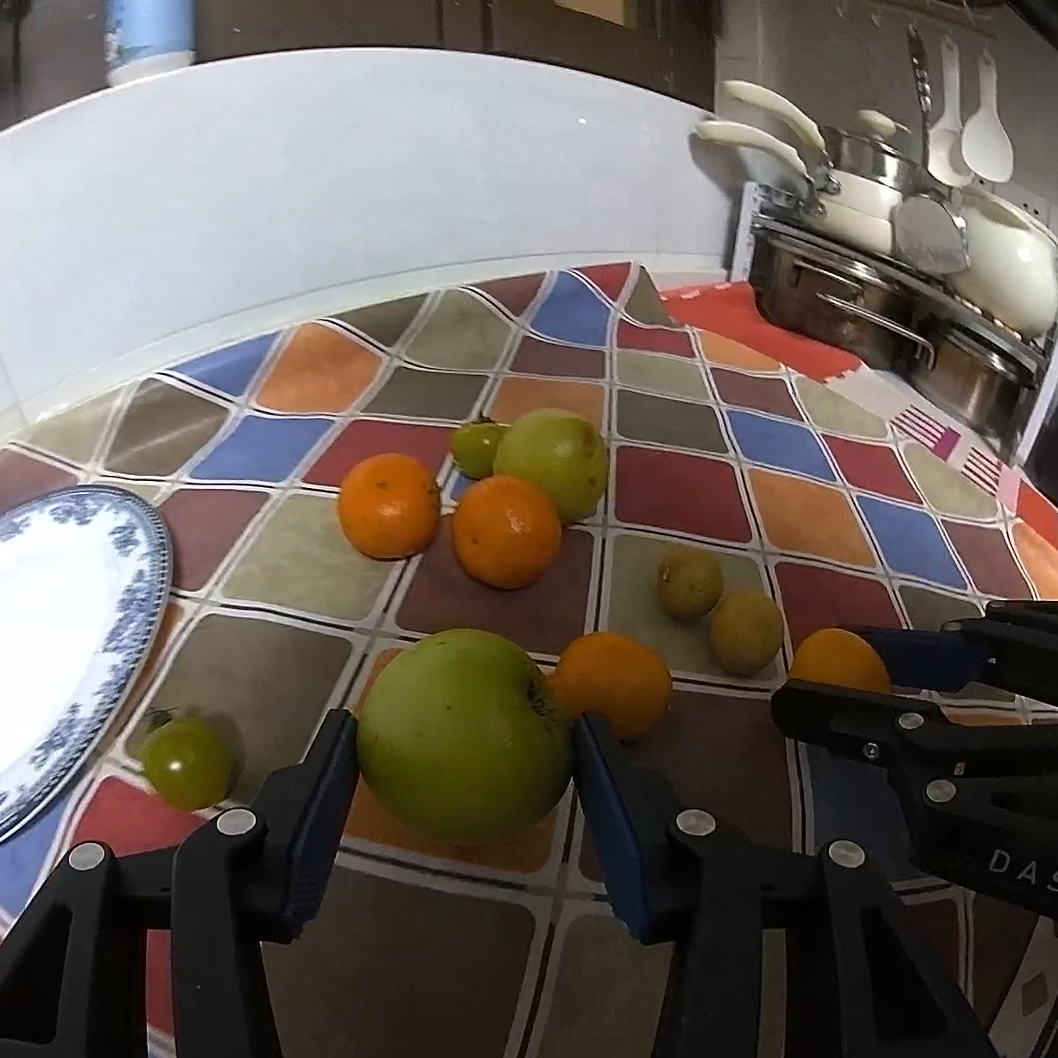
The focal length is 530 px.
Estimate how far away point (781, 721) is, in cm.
13.4
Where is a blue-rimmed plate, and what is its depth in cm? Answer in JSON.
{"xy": [41, 695], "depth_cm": 15.8}
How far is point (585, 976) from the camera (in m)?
0.10
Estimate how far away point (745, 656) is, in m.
0.16
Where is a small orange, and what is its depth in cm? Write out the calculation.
Position in the image: (506, 528)
Endpoints: (456, 508), (555, 555)
Size in pixels = √((555 − 456)² + (555 − 508)²) = 110 px
True size ≈ 3.9 cm
Distance = focal length × true size ÷ size in pixels = 530 × 3.9 ÷ 110 = 18.8 cm
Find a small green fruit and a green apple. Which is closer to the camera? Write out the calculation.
Small green fruit: pixel (472, 442), depth ≈ 23.6 cm
Green apple: pixel (463, 746), depth ≈ 9.3 cm
Depths: 9.3 < 23.6
Answer: green apple
